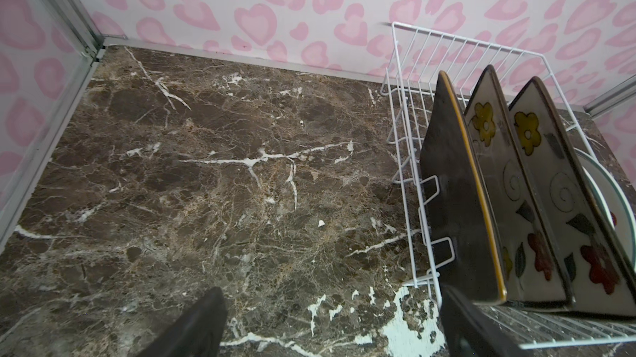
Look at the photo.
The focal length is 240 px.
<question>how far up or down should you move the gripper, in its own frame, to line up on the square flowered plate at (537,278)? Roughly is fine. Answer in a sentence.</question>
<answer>The up/down offset of the square flowered plate at (537,278) from the tool axis, in the gripper's own frame, is 7 centimetres down.</answer>
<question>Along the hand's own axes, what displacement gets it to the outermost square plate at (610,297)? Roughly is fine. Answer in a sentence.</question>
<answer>The fingertips will meet the outermost square plate at (610,297) after a gripper-frame move of 21 centimetres right, 7 centimetres down and 5 centimetres forward.</answer>
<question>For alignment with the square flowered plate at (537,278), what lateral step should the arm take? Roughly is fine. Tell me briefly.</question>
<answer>Roughly 16 centimetres right for the square flowered plate at (537,278).</answer>
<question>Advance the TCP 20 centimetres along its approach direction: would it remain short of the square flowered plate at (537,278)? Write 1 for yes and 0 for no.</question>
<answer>0</answer>
